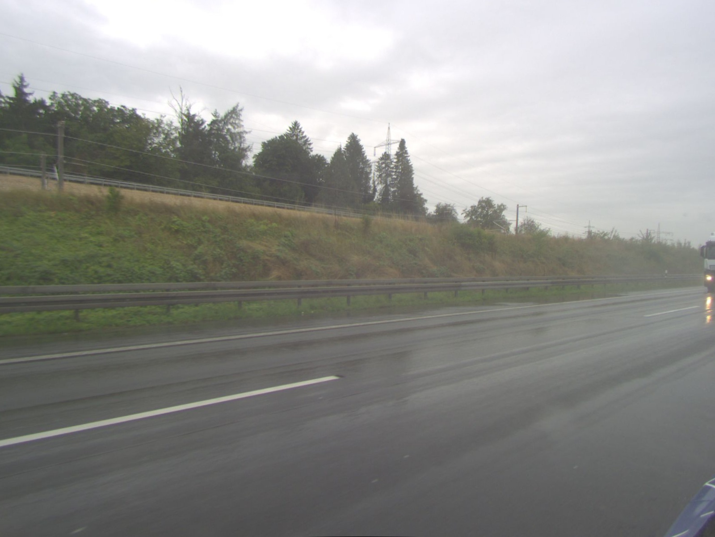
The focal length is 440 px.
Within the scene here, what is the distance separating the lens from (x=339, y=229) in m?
23.5

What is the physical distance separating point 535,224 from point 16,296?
3263 centimetres

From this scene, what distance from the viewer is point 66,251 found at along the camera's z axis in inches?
525

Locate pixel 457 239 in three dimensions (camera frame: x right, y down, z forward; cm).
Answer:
(654, -184, 2878)

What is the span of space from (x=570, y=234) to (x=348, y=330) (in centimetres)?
4433

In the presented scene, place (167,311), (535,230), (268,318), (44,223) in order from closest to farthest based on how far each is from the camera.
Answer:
(167,311) < (268,318) < (44,223) < (535,230)

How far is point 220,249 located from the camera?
16.6 meters

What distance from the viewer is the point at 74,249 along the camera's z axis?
1343 centimetres

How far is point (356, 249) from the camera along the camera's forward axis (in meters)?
21.9

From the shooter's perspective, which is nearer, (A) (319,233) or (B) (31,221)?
(B) (31,221)

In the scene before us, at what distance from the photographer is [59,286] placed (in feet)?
32.8

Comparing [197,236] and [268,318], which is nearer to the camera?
[268,318]

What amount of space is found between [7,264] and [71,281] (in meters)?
1.53

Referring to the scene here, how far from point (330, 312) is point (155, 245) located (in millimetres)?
6441

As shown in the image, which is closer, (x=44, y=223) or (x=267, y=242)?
(x=44, y=223)

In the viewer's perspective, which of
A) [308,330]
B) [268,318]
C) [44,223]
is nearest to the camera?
[308,330]

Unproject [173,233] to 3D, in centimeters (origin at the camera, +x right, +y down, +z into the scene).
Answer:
(-705, -129, 1706)

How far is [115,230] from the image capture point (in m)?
15.6

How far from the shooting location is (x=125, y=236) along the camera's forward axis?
1571 cm

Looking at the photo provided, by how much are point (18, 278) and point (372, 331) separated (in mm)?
9573

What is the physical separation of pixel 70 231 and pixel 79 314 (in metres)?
4.97

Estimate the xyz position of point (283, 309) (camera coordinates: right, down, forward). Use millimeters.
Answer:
(-2209, 1168, 13278)

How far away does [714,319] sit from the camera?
28.0ft
